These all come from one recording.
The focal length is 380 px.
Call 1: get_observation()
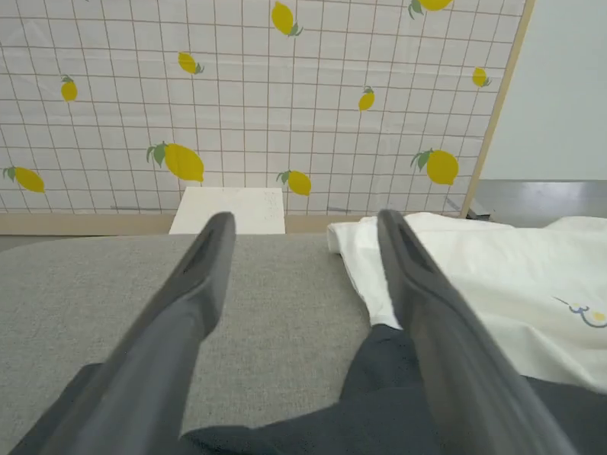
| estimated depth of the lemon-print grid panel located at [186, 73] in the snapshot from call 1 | 27.7 in |
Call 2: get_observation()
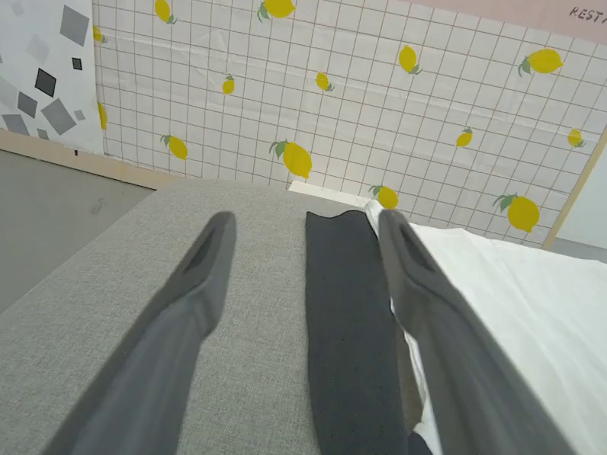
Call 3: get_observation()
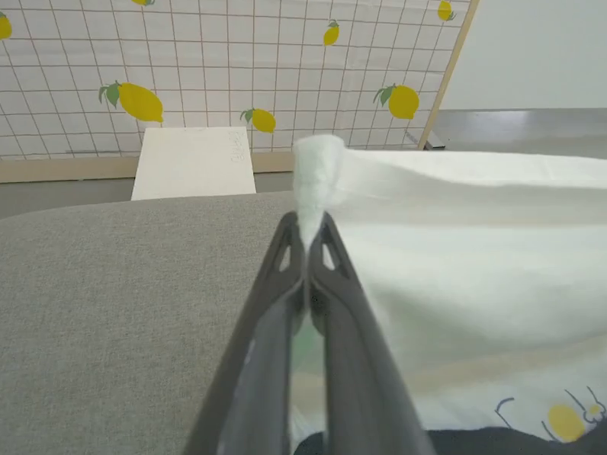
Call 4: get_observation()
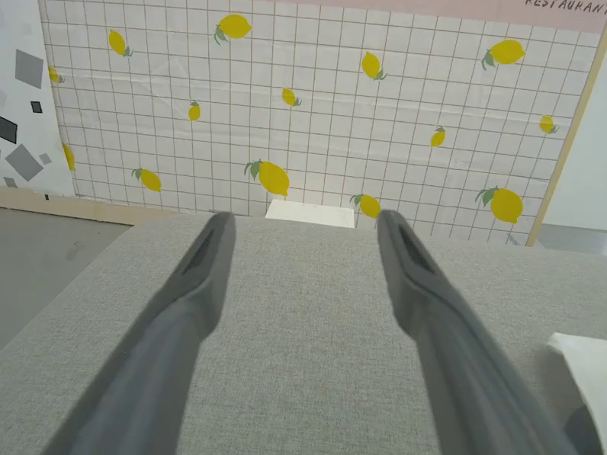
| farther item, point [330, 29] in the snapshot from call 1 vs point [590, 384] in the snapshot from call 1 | point [330, 29] in the snapshot from call 1 |
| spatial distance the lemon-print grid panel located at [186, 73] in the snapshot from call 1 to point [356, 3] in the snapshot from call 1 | 13.8 in |
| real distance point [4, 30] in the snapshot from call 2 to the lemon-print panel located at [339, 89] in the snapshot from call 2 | 36.8 in |
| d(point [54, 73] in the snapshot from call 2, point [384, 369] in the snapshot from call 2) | 45.8 in |
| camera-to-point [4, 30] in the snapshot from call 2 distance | 36.8 in |
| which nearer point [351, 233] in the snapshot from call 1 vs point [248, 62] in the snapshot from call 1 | point [351, 233] in the snapshot from call 1 |
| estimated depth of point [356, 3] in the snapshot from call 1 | 26.1 in |
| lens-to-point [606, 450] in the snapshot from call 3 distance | 9.2 in |
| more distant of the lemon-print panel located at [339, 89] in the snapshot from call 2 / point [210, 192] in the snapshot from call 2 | the lemon-print panel located at [339, 89] in the snapshot from call 2 |
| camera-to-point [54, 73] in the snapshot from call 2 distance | 38.5 in |
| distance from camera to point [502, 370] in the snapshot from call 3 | 10.7 in |
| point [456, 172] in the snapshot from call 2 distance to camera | 37.0 in |
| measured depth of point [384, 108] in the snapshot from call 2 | 35.2 in |
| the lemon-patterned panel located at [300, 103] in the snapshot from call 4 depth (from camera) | 34.4 in |
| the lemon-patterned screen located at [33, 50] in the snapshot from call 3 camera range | 24.8 in |
